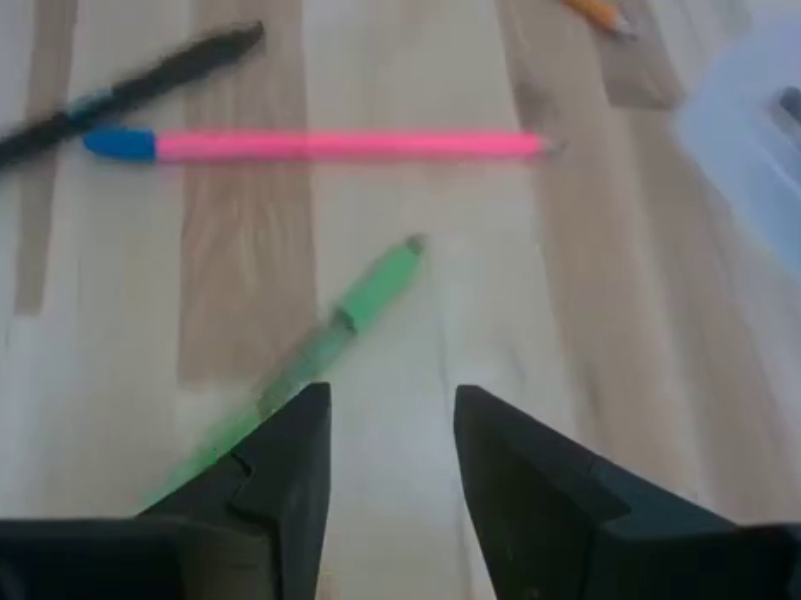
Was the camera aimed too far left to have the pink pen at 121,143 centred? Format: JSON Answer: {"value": "no"}
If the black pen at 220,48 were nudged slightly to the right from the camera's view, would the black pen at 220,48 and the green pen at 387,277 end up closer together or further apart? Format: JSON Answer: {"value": "closer together"}
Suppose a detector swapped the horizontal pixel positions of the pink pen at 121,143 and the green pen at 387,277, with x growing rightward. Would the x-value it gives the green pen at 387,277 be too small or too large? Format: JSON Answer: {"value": "too small"}
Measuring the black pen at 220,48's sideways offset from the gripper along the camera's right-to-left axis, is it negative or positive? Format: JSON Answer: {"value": "positive"}
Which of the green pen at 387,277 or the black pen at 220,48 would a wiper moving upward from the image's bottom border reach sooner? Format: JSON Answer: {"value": "the green pen"}
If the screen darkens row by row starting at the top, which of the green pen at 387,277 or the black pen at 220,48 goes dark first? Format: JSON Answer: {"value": "the black pen"}
